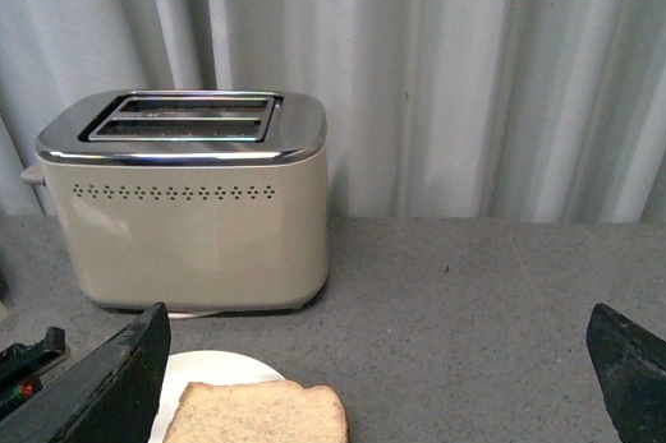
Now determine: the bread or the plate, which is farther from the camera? The plate, by depth.
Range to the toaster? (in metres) 0.433 metres, roughly.
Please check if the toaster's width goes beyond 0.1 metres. yes
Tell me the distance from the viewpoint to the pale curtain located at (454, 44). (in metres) The pale curtain sits about 0.570 metres away.
